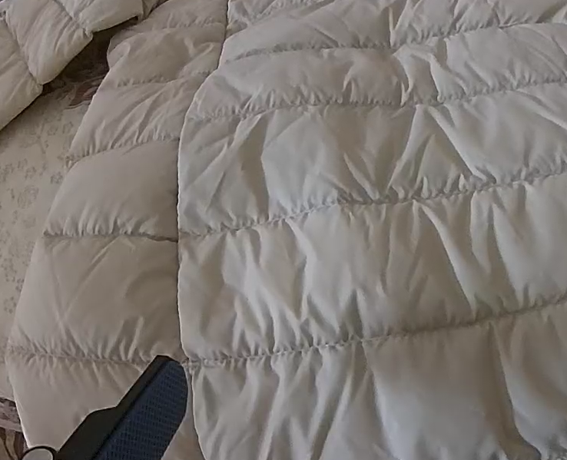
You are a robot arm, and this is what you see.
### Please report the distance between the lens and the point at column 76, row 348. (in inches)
Close to 6 inches.

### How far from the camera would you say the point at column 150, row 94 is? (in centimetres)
20 centimetres or so.

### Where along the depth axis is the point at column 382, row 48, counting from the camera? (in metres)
Approximately 0.18 metres.

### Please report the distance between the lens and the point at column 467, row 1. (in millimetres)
Approximately 186 millimetres.

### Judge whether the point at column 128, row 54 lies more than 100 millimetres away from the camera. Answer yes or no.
Yes

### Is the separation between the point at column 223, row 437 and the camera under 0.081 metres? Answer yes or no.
No

